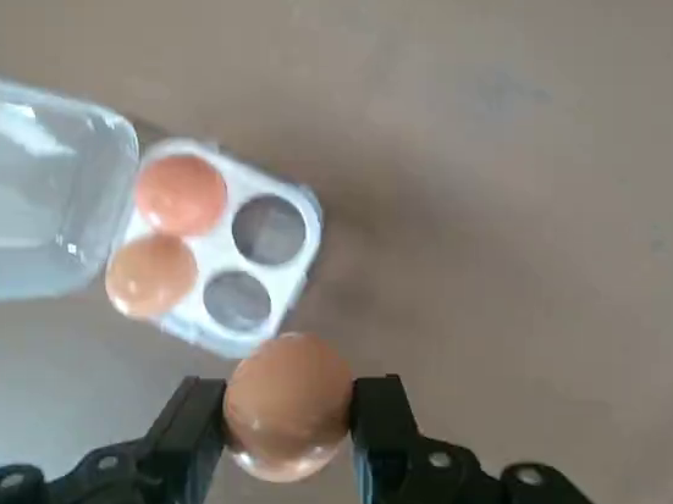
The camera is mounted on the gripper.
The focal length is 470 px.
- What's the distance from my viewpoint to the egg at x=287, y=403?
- It's 0.118 metres away.
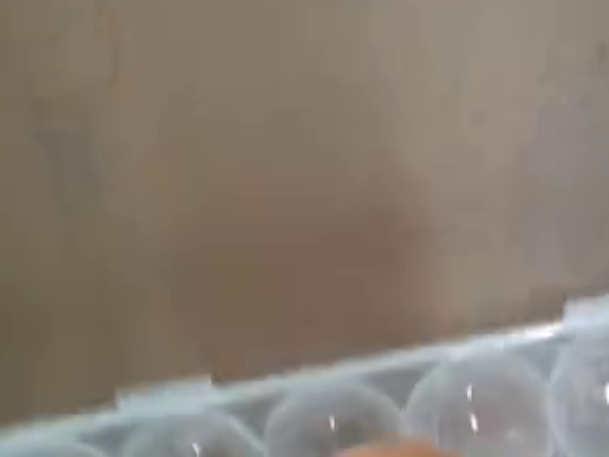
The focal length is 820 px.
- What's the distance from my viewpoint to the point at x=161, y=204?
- It's 0.298 metres away.
